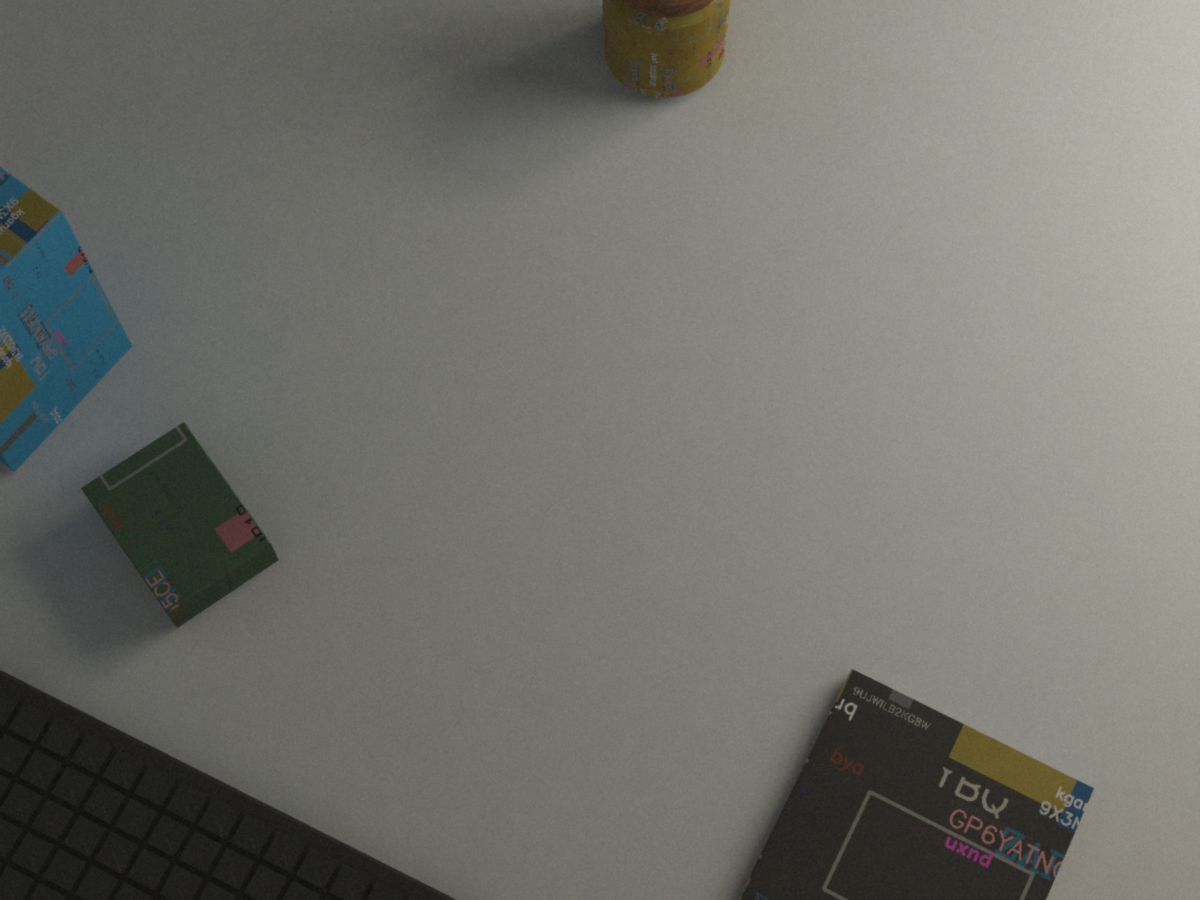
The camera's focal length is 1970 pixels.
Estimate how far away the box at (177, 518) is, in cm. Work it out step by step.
True span ≈ 9.2 cm
Endpoints: (134, 454), (228, 593)
Span in the image = √((228 - 134)² + (593 - 454)²) = 168 px
Depth = focal length · true span / span in the image = 1970 · 9.2 / 168 = 107.9 cm
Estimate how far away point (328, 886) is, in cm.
99.2
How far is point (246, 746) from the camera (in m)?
1.033
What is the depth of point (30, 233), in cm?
96.8
